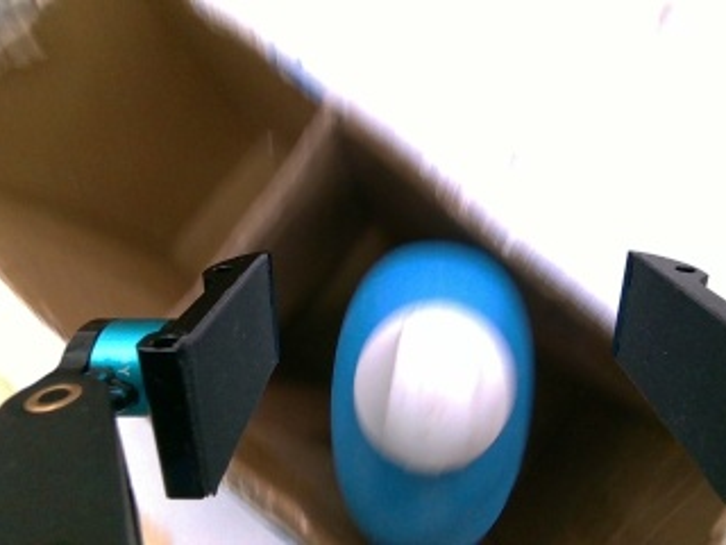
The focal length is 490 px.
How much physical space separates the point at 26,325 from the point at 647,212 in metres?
0.412

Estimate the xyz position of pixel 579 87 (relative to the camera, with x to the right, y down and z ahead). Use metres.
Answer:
(0.144, -0.123, 0.314)

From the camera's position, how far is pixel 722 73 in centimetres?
30.4

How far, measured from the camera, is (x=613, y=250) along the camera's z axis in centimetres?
29.3

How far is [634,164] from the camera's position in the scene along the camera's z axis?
0.987 ft

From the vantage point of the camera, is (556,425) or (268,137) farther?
(268,137)

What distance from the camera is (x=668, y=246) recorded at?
0.289m

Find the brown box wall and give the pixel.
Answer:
(94,171)

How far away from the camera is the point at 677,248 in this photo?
0.288 meters

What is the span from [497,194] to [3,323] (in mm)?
339

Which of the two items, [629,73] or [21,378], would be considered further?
[21,378]

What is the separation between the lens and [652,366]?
0.296ft

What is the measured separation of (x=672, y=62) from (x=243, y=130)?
0.286 m

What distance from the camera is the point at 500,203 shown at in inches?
12.09

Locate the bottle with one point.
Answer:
(434, 384)

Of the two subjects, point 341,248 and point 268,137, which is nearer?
point 341,248

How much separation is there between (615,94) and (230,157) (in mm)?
256

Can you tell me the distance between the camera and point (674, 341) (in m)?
0.084

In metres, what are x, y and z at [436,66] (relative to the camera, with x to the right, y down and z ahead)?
(0.051, -0.139, 0.329)
